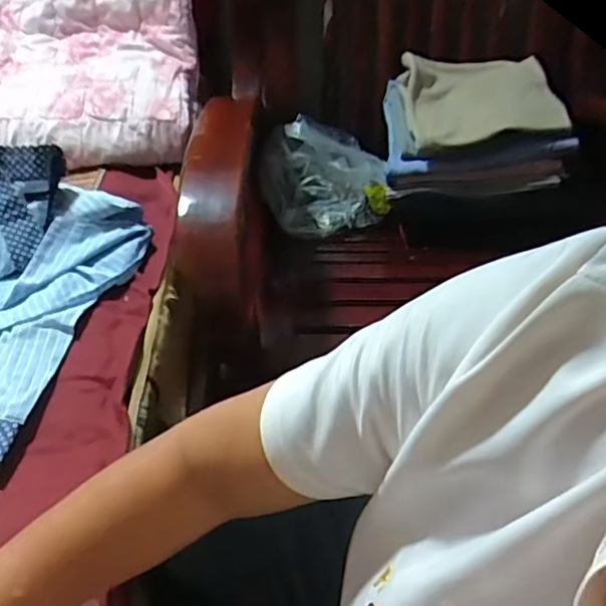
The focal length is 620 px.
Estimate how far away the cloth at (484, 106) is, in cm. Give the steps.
Edge pixels: (408, 126), (562, 101)
Real span ≈ 25.1 cm
Span in the image = √((562 - 408)² + (126 - 101)²) = 156 px
Depth = focal length · real span / span in the image = 620 · 25.1 / 156 = 99.8 cm
